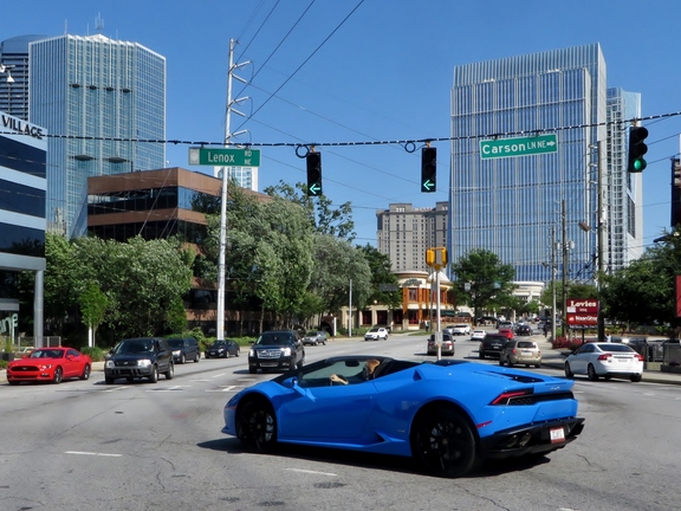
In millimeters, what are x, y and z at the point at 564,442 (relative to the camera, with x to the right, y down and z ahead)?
(2620, 2191, 9531)

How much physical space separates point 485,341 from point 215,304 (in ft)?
116

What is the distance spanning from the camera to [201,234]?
7464 centimetres

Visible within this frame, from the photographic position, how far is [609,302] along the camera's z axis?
42343 millimetres

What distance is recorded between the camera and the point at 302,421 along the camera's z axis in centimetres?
1043

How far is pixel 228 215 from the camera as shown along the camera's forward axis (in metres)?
72.8

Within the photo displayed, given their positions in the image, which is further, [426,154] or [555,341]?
[555,341]

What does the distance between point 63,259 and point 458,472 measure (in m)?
63.5

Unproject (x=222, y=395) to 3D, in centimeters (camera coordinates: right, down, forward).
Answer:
(-310, 369, 2140)

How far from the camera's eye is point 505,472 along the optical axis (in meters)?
9.48

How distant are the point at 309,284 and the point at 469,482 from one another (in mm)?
70896

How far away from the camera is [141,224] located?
245 feet

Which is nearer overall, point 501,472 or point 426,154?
point 501,472

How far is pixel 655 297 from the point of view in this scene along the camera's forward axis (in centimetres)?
3964

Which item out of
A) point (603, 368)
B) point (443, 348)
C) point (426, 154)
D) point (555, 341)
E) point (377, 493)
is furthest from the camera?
point (555, 341)

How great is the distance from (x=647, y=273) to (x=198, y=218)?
44.1 metres

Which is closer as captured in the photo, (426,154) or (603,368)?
(426,154)

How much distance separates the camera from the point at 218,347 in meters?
51.8

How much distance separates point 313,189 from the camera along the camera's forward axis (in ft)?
76.0

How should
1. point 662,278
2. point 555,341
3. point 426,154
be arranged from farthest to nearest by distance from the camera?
1. point 555,341
2. point 662,278
3. point 426,154

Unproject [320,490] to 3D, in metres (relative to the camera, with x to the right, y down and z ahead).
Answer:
(-0.21, 2.48, 8.60)

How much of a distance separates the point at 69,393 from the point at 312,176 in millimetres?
9444

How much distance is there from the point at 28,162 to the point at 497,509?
58627 millimetres
